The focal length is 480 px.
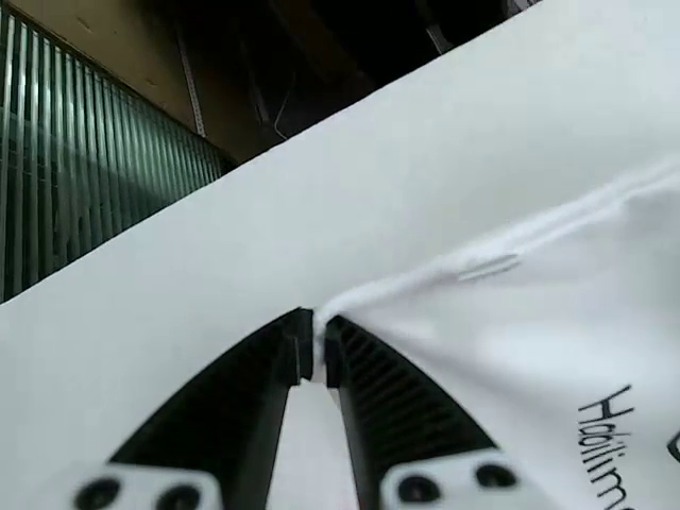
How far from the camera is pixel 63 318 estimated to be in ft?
1.441

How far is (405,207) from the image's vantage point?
335mm

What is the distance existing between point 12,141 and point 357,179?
695 millimetres

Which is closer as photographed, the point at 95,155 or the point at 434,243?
the point at 434,243

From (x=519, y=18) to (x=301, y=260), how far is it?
0.774ft

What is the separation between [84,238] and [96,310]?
0.471 meters

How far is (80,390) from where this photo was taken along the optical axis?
40.2 cm

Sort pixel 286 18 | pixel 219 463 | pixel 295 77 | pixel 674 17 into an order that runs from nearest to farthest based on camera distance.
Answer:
pixel 219 463
pixel 674 17
pixel 286 18
pixel 295 77

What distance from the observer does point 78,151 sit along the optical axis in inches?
35.79

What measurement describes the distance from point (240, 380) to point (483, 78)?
31.4cm

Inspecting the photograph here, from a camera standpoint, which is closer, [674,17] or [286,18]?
[674,17]

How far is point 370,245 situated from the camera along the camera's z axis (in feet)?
1.101

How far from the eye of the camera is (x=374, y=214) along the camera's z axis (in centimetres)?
34.4

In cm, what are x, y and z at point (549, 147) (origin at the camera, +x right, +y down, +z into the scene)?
(13.4, -6.9, 30.8)

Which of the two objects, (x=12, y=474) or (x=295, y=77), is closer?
(x=12, y=474)

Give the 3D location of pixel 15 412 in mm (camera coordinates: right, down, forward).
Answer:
(-288, 139, 425)

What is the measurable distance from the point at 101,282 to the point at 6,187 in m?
0.432

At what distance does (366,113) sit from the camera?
378 millimetres

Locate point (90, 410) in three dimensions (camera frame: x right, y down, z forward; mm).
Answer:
(-201, 125, 390)

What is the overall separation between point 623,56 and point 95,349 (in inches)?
17.85

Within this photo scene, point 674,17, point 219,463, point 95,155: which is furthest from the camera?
point 95,155

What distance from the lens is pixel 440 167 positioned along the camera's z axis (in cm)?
33.5

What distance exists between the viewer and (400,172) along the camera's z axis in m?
0.347
